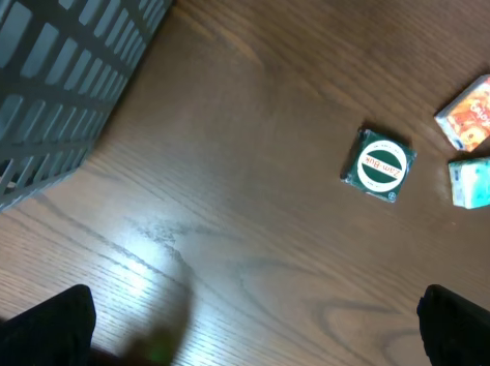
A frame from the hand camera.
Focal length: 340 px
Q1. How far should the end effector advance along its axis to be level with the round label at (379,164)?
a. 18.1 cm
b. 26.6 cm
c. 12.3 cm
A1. b

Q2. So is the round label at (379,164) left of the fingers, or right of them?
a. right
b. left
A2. a

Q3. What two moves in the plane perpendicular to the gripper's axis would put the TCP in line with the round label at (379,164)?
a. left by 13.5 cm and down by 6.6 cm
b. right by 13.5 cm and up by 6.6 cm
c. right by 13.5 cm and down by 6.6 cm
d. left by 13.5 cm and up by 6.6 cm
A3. c

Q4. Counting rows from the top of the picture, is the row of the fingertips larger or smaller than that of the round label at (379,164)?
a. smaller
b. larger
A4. b

